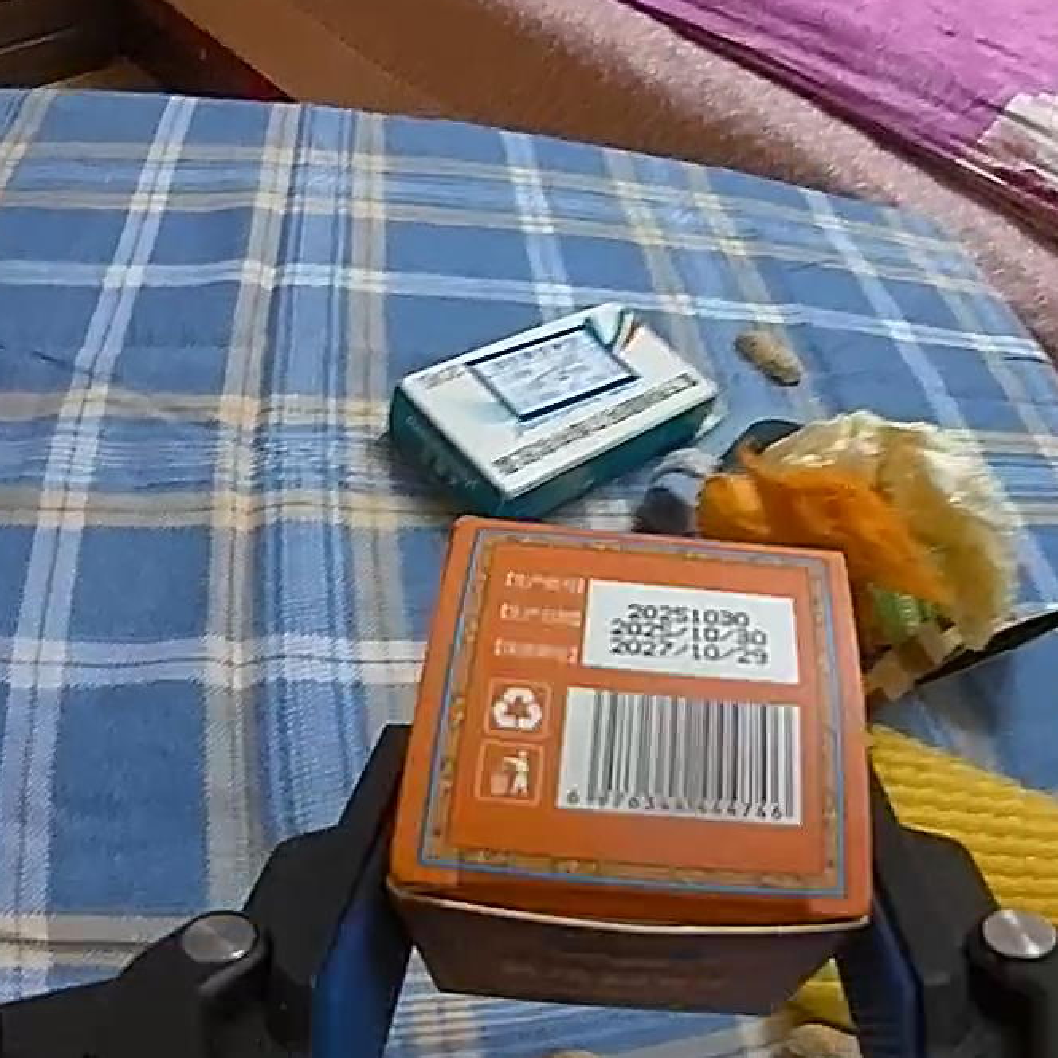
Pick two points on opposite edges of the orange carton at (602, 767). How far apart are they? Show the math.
Real size ≈ 4.4 cm
Edges: (410, 749), (868, 793)
Size in the image = √((868 − 410)² + (793 − 749)²) = 460 px
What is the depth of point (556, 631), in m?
0.096
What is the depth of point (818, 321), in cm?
38.9
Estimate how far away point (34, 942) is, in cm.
15.3
